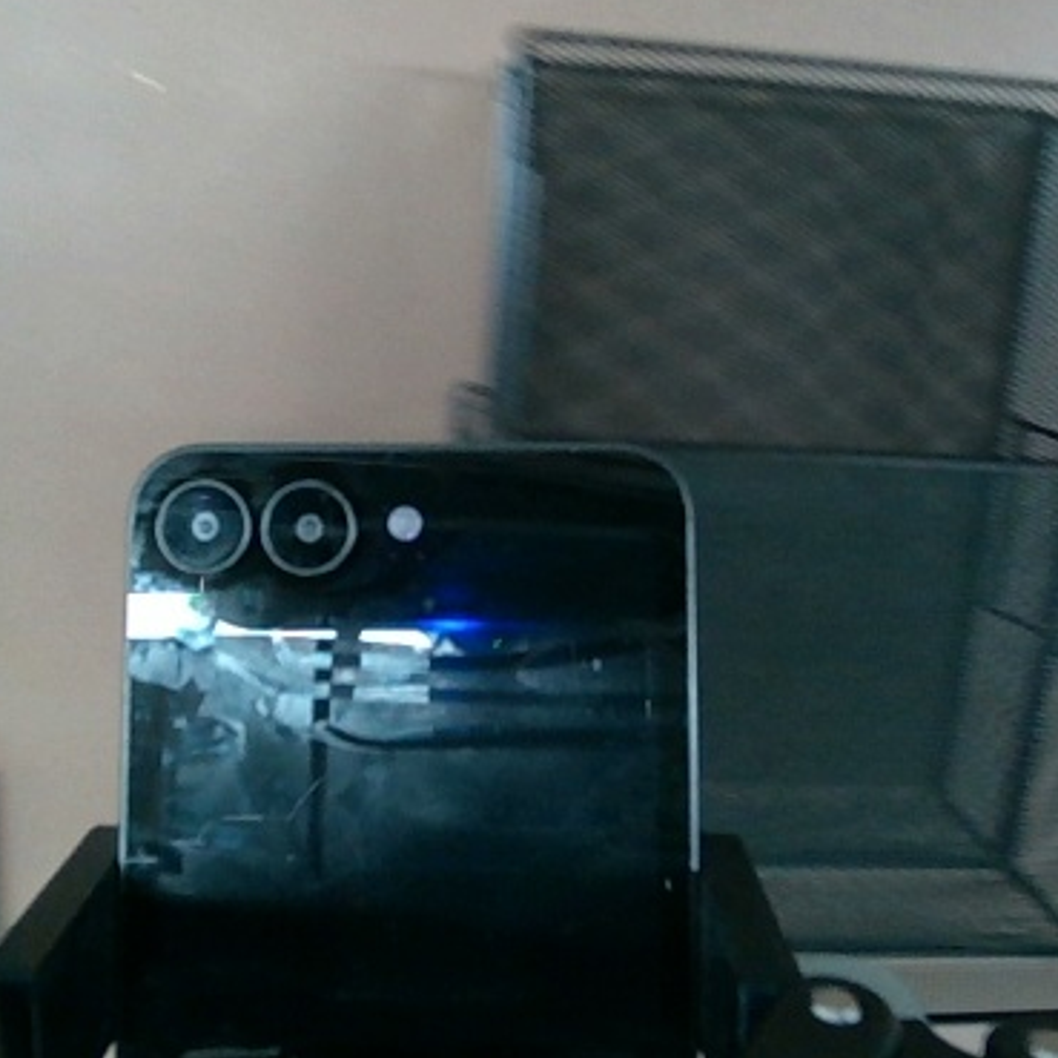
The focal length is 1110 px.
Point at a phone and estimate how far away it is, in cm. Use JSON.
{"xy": [411, 841], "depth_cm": 14.4}
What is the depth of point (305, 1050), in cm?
13.9
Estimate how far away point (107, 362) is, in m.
0.464
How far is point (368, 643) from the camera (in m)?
0.145
